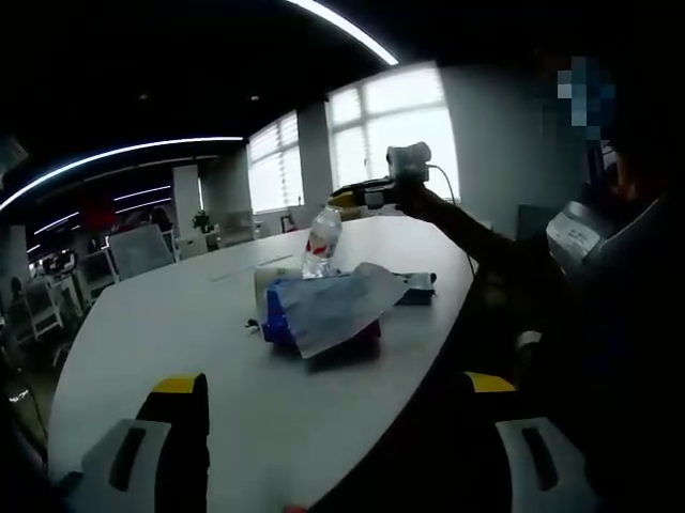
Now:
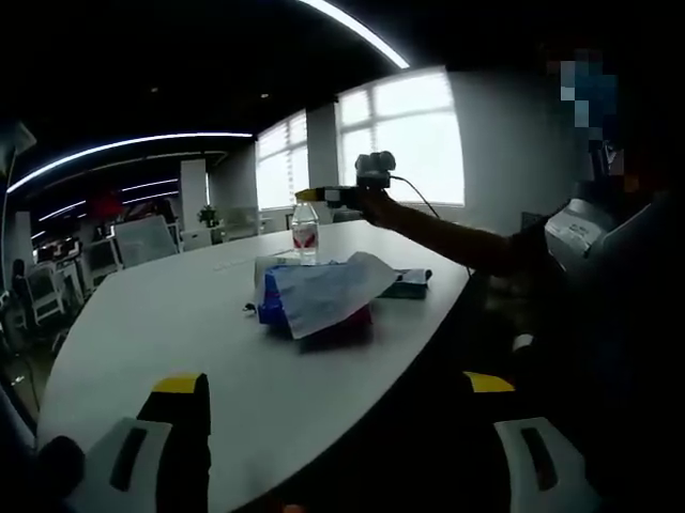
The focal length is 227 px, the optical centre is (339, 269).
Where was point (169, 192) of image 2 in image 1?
[162, 200]
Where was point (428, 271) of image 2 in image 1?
[433, 275]
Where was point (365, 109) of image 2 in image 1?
[356, 107]
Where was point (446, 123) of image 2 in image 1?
[438, 119]
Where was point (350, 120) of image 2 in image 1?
[341, 119]
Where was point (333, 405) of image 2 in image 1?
[349, 427]
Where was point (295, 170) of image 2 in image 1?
[288, 171]
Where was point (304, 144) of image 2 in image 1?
[296, 145]
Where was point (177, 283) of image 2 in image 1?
[174, 297]
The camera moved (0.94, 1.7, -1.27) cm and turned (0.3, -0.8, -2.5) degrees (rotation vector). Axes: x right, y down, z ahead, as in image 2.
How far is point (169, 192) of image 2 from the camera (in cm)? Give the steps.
Match in image 1: (162, 200)
Lens distortion: too large to triangulate
Depth ≈ 434.1 cm
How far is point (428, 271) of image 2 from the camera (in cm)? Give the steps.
Match in image 1: (433, 275)
Lens distortion: small
Without the rotation = (433, 275) rotated by (-0.3, 0.8, 2.5) degrees = (436, 280)
Disparity in y = 280 − 271 = 9 px, too small to triangulate
Depth ≈ 40.6 cm
